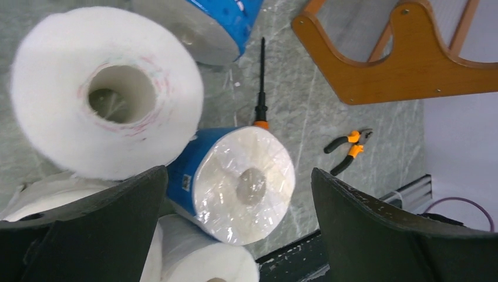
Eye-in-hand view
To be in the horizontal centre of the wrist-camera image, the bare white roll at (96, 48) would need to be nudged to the right.
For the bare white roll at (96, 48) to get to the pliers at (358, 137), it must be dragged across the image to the right.
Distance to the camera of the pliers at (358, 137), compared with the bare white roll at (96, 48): farther.
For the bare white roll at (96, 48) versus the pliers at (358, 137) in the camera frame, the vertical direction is up.
